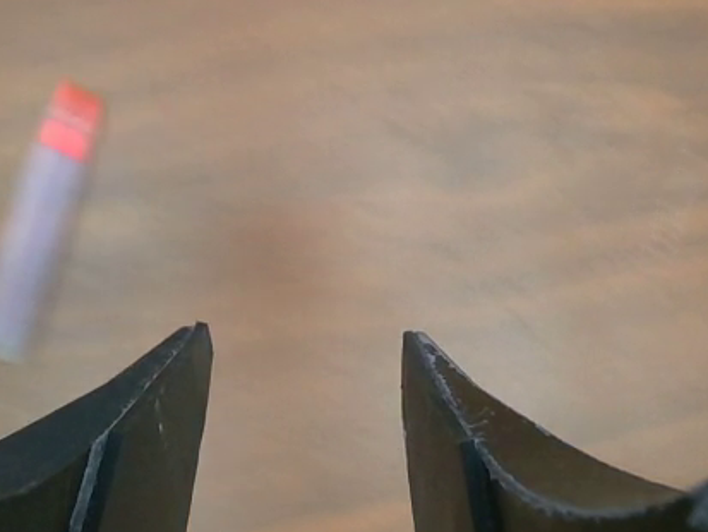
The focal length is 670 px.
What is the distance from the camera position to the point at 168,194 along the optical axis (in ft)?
0.83

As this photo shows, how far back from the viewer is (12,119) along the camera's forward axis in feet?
0.81

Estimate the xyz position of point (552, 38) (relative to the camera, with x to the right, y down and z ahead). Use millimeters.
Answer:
(80, -91, 265)

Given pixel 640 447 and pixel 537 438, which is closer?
pixel 537 438

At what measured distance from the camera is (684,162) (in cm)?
27.5

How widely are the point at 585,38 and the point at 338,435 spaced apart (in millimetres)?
187

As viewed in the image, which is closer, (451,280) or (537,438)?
(537,438)

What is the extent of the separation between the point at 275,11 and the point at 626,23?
14.2cm

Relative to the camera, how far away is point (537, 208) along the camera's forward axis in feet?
0.89

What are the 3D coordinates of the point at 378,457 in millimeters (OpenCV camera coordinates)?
(9, 76, 272)

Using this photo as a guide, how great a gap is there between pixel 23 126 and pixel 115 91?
3.7cm

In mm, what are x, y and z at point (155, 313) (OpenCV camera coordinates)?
(-77, 18, 257)

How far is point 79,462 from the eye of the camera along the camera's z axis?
0.08 m

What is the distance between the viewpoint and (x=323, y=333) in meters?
0.27

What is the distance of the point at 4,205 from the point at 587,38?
237mm

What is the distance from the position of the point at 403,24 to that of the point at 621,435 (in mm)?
189

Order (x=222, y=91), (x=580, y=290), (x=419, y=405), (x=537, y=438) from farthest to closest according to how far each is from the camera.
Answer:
(x=580, y=290), (x=222, y=91), (x=419, y=405), (x=537, y=438)

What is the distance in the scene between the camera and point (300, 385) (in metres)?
0.27

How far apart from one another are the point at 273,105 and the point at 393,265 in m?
0.08

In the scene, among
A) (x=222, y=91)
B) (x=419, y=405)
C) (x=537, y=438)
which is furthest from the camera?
(x=222, y=91)

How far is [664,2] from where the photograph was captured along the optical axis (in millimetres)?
268

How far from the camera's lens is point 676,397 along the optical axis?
0.28 metres

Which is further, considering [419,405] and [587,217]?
[587,217]
